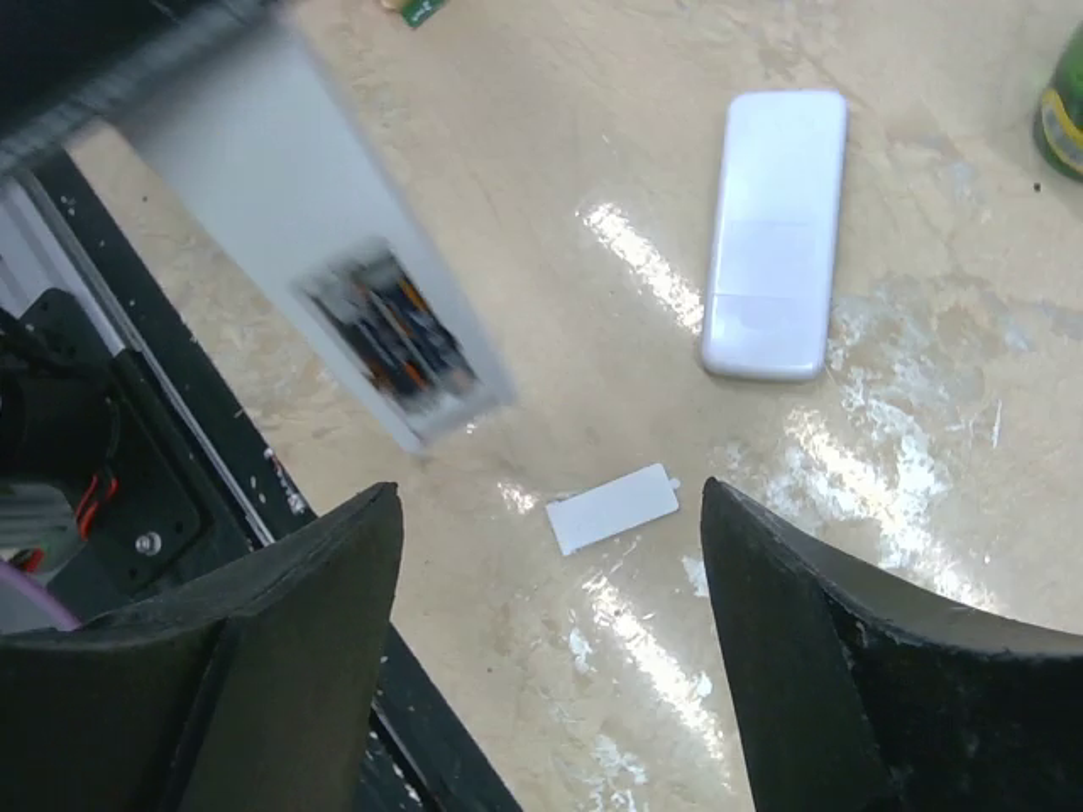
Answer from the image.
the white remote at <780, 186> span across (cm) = 5
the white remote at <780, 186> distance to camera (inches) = 12
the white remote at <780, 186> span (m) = 0.13
